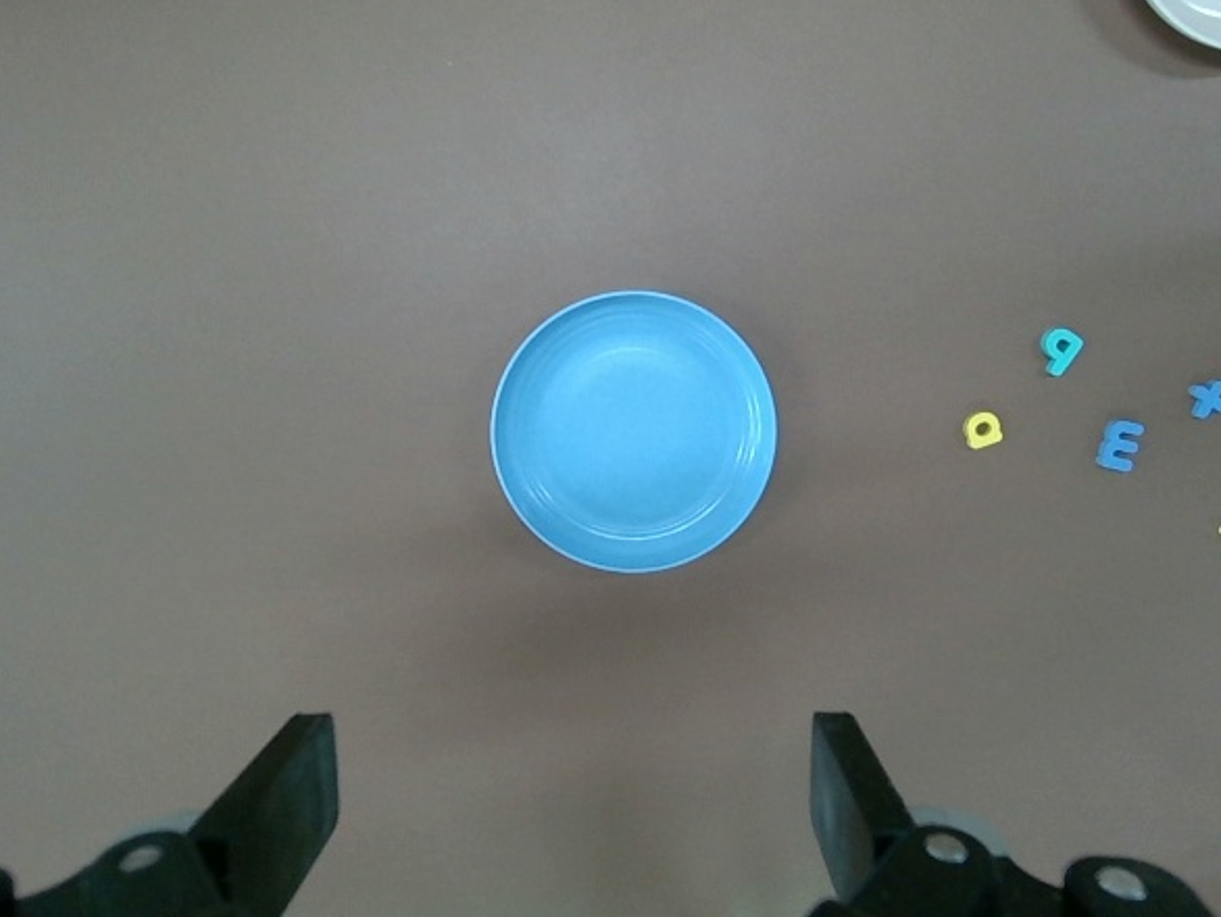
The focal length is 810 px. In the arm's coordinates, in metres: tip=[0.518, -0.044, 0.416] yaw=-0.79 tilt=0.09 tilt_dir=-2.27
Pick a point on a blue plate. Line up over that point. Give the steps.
Blue plate: pixel (634, 432)
Where the gripper would land: (607, 411)
Error right in the image ≈ 0.018 m
Error up in the image ≈ -0.016 m
Image right, in the arm's axes = (cos(yaw), sin(yaw)) = (cos(-0.79), sin(-0.79)) = (0.704, -0.710)
Image up, in the arm's axes = (-sin(yaw), cos(yaw)) = (0.710, 0.704)
Move = error right × image right + error up × image up = 0.018 × (0.704, -0.710) + (-0.016) × (0.710, 0.704) = (0.001, -0.024) m
Goal = tip + move = (0.518, -0.044) + (0.001, -0.024) = (0.519, -0.068) m
Length of the move = √(0.001² + (-0.024)²) = 0.024 m
Lined up already (within 0.02 m)? 0.024 ≥ 0.02, so no
